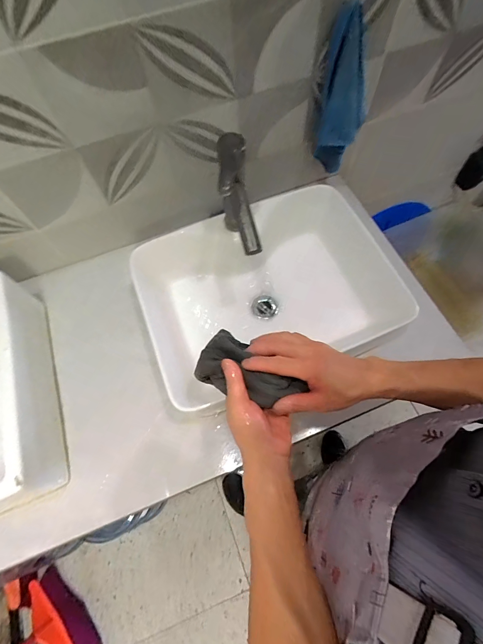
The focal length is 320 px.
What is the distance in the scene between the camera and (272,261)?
0.71 meters

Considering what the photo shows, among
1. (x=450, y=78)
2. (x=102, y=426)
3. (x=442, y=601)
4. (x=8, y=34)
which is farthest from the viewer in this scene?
(x=450, y=78)

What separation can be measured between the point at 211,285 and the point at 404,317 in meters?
0.40

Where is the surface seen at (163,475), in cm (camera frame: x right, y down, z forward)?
(-15.7, 30.8, 64.6)

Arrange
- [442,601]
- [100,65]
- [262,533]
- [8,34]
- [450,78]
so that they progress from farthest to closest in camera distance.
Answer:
[450,78]
[100,65]
[8,34]
[262,533]
[442,601]

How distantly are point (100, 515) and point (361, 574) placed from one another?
1.700ft

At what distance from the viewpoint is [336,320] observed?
68.9 cm

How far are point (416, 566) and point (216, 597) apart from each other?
1284mm

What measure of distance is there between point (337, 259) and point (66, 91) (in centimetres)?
55.5

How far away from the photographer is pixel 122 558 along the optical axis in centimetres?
123.3

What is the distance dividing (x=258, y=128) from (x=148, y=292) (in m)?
0.41

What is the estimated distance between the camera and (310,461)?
1.24 meters

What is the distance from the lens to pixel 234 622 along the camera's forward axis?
112.2 centimetres

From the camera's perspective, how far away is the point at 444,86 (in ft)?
2.58

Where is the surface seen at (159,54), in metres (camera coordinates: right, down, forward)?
(-0.124, -0.407, 0.483)

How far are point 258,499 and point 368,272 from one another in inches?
19.42

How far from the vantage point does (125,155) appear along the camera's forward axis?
2.033 feet

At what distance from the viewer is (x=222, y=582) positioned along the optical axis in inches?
46.57

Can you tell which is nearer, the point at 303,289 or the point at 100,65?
the point at 100,65

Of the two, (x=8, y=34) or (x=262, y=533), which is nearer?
(x=262, y=533)

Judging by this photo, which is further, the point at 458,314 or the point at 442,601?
the point at 458,314

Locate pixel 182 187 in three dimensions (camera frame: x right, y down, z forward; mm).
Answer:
(-135, -310, 736)

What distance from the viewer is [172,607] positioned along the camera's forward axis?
116.3 cm
